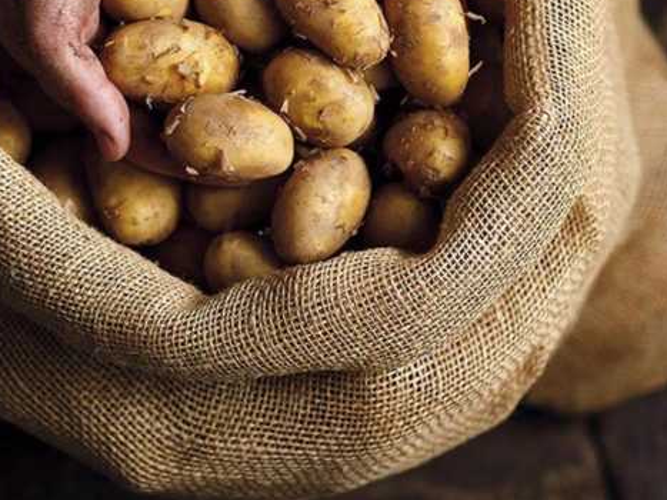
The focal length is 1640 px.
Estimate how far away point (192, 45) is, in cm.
75.9
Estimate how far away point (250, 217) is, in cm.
78.5
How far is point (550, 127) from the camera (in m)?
0.730
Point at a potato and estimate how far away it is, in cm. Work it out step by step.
Pixel: (169, 60)
Endpoints: (100, 57), (239, 63)
Span in pixels = sqrt((239 - 100)**2 + (63 - 57)**2) = 139 px
Physical span ~ 6.4 cm
Depth = focal length * physical span / span in pixels = 1640 * 6.4 / 139 = 75.5 cm
